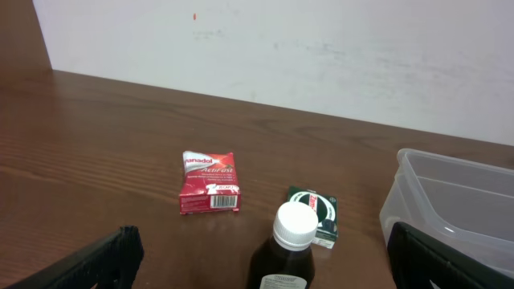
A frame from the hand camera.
Query: The bottle @ <283, 262>: how do the jaws need to move on all three axes to get there? Use a full sentence.
Result: Using the gripper's own axes, the move from the fingertips to the bottle @ <283, 262> is 1.8cm right, 8.5cm down and 5.9cm forward.
Query: How much distance separates the camera from the green Zam-Buk box @ <322, 203>? Answer in a sentence.
Result: The camera's distance to the green Zam-Buk box @ <322, 203> comes out to 31.7cm.
Query: hmm, the white cap @ <295, 225>... left of my hand or right? Tell me briefly.
Result: The white cap @ <295, 225> is positioned to the gripper's right.
Query: which way to nudge the arm for the green Zam-Buk box @ <322, 203>, left or right
Use a full sentence.
Result: The side of the gripper that the green Zam-Buk box @ <322, 203> is on is the right.
